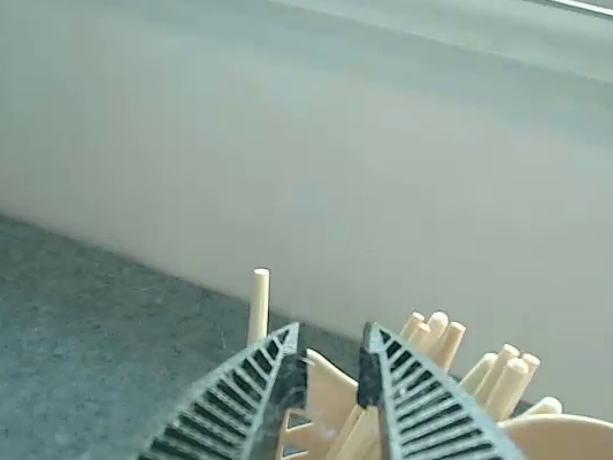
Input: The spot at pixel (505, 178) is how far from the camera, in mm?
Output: 334 millimeters
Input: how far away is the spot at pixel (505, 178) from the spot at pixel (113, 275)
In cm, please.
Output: 34.1 centimeters
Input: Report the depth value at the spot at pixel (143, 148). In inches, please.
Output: 17.5 inches
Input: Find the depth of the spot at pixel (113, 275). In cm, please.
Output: 47.4 centimeters
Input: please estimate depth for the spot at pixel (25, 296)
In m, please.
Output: 0.432 meters
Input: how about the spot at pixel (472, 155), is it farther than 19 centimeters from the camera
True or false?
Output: True
